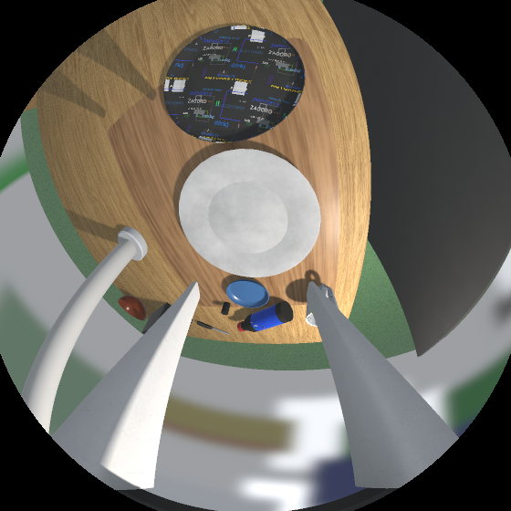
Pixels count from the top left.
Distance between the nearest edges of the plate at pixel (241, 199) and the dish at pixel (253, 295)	16mm
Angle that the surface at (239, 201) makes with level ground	0 degrees
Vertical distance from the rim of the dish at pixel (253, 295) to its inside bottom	11mm
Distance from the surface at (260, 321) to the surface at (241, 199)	285mm
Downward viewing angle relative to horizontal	50 degrees
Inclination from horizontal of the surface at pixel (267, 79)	0 degrees
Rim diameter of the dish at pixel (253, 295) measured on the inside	95mm
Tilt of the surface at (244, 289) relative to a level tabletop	0 degrees
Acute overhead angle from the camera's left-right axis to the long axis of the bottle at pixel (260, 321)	45 degrees
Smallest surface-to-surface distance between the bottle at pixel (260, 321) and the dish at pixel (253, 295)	14mm
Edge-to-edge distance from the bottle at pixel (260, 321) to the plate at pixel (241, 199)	90mm
